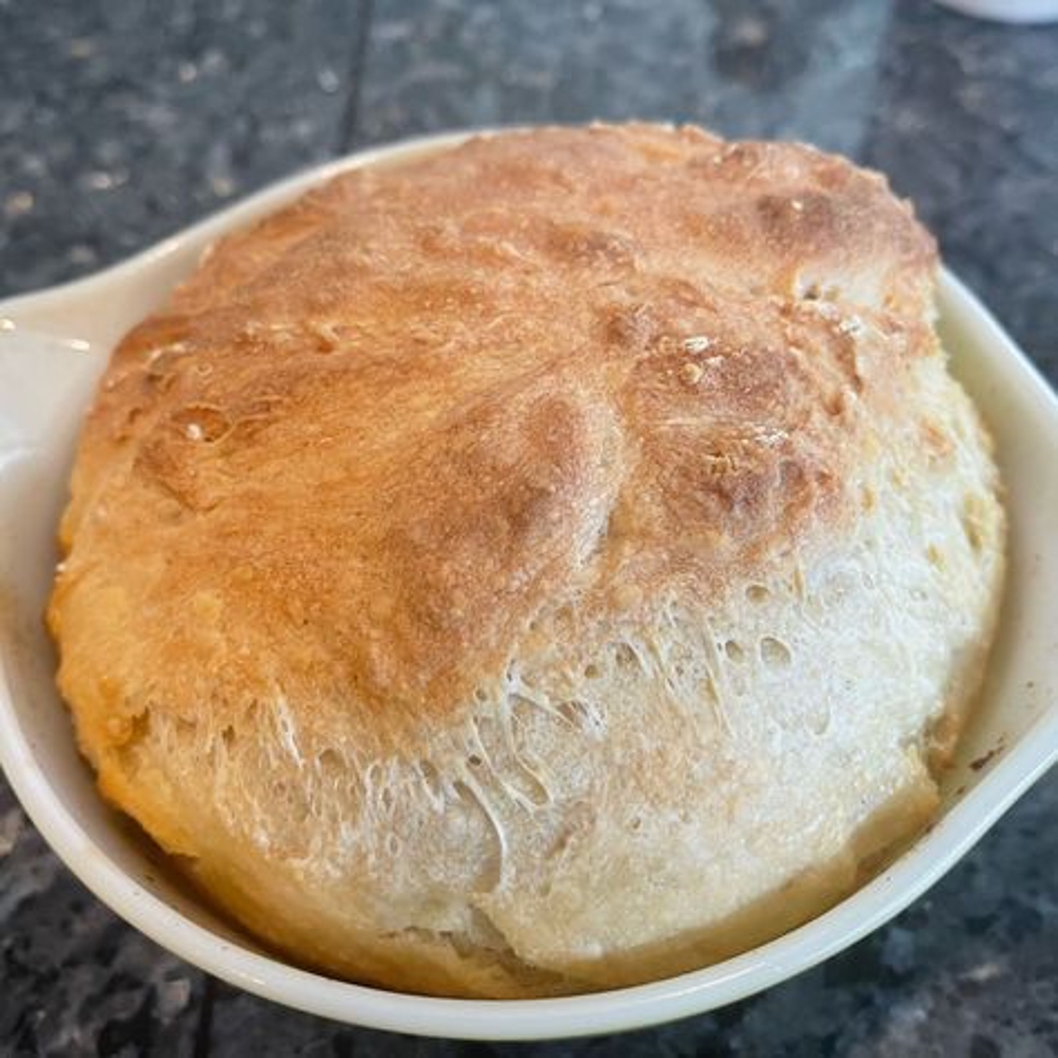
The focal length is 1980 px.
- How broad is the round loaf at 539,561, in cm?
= 16
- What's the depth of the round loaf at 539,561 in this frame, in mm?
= 333
